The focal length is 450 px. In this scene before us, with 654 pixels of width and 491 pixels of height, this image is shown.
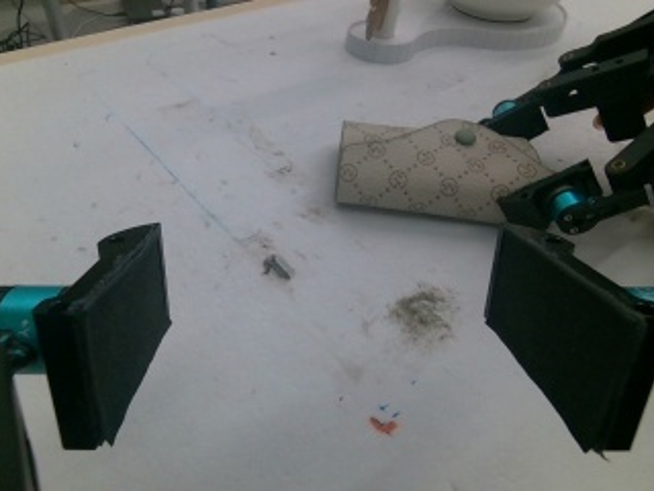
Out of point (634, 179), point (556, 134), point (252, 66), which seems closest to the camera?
point (634, 179)

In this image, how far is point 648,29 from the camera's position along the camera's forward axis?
0.238m

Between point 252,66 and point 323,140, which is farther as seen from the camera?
point 252,66

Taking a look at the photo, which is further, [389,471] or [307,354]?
[307,354]

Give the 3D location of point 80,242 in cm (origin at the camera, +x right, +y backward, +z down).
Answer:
(-11.6, -19.9, -0.1)

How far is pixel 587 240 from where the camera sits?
0.239 metres

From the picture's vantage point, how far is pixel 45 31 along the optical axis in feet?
5.308

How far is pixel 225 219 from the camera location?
0.722 ft

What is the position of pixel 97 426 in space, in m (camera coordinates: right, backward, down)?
(-0.038, -0.069, 0.030)

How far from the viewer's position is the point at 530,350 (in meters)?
0.094

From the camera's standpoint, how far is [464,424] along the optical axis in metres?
0.161

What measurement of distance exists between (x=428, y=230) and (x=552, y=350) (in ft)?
0.482

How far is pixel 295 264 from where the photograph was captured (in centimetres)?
20.4

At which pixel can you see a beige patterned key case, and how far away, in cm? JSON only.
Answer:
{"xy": [428, 174], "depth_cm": 22.7}

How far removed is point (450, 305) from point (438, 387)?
0.041 m

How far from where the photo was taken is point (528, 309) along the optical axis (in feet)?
0.310

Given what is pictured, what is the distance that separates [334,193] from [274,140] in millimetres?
60

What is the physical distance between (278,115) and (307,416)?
0.204m
